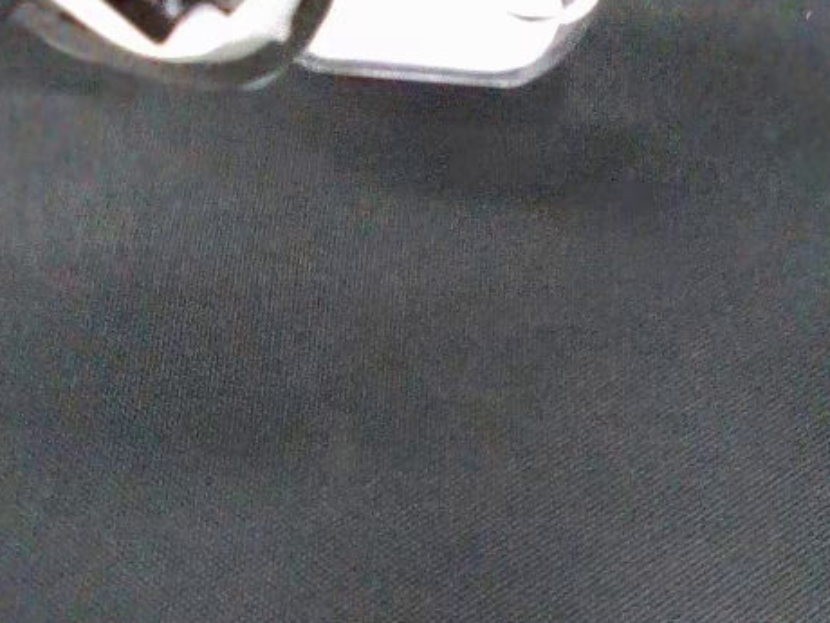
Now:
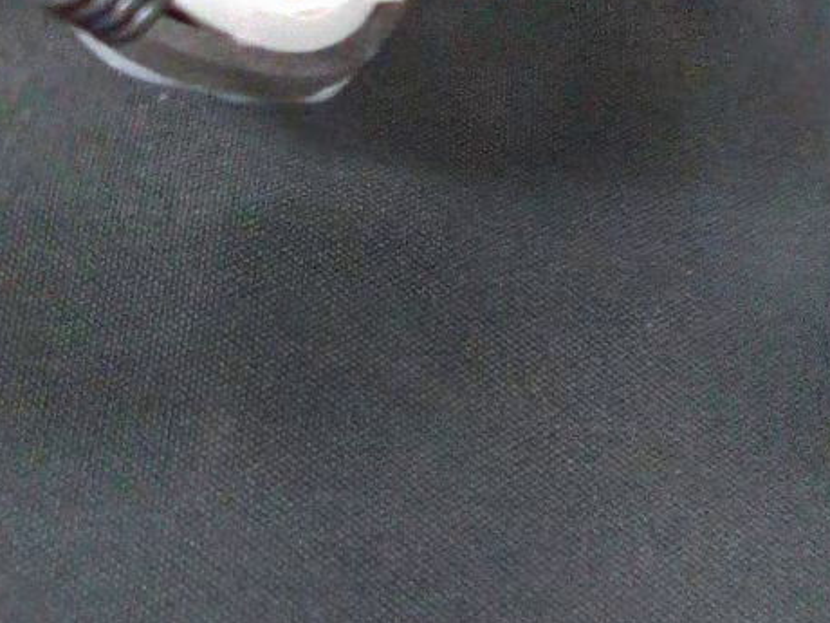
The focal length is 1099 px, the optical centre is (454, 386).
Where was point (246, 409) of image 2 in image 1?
[364, 435]
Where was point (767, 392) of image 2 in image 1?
[801, 407]
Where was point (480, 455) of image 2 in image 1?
[558, 468]
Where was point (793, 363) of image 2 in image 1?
[822, 382]
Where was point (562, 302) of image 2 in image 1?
[621, 337]
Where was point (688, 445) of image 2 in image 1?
[733, 454]
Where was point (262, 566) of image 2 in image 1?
[384, 562]
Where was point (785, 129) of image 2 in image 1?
[812, 179]
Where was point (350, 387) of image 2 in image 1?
[448, 414]
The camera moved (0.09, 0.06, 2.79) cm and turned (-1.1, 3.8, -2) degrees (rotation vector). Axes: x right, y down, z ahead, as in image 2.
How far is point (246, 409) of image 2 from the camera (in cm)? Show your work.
Match in image 1: (364, 435)
Lens distortion: small
With the camera's turn undone = (364, 435) rotated by (1.1, -3.8, 2) degrees = (289, 410)
Parallax in x = 289 − 246 = 43 px
Pixels from centre = 289 − 454 = -165 px
Depth = (focal length × move right − pixels from centre × move ahead) ÷ parallax = (1099 × 0.09 − (-165) × 2.79) ÷ 43 = (98.91 − (-460.35)) ÷ 43 = 559.26 ÷ 43 = 13.0 cm
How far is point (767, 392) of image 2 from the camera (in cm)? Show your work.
Match in image 1: (801, 407)
Lens distortion: small
With the camera's turn undone = (801, 407) rotated by (1.1, -3.8, 2) degrees = (722, 396)
Parallax in x = 722 − 767 = -45 px
Pixels from centre = 722 − 454 = 268 px
Depth = (focal length × move right − pixels from centre × move ahead) ÷ parallax = (1099 × 0.09 − 268 × 2.79) ÷ (-45) = (98.91 − 747.72) ÷ (-45) = -648.81 ÷ (-45) = 14.4 cm
